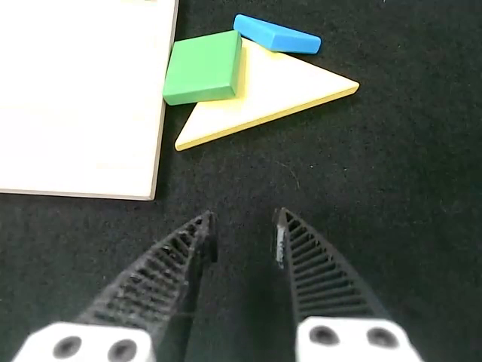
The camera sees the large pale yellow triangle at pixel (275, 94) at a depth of 17.5 centimetres.
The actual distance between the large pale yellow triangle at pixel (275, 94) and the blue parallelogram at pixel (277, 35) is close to 3.0 centimetres.
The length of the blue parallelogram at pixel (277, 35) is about 4.8 centimetres.
